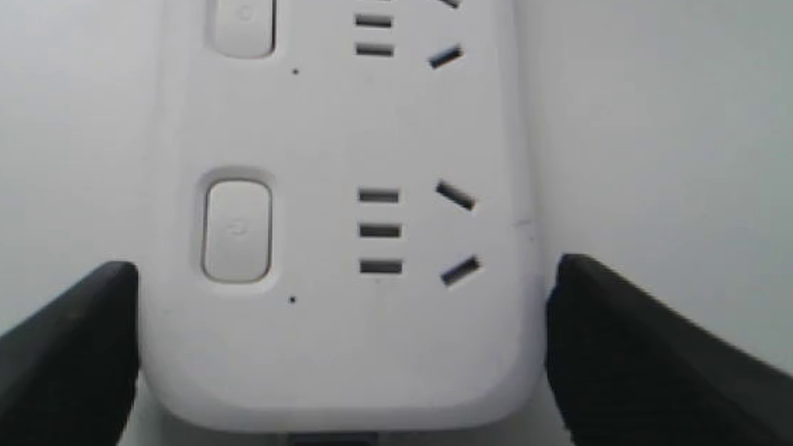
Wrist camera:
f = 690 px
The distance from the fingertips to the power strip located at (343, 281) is 10 millimeters.
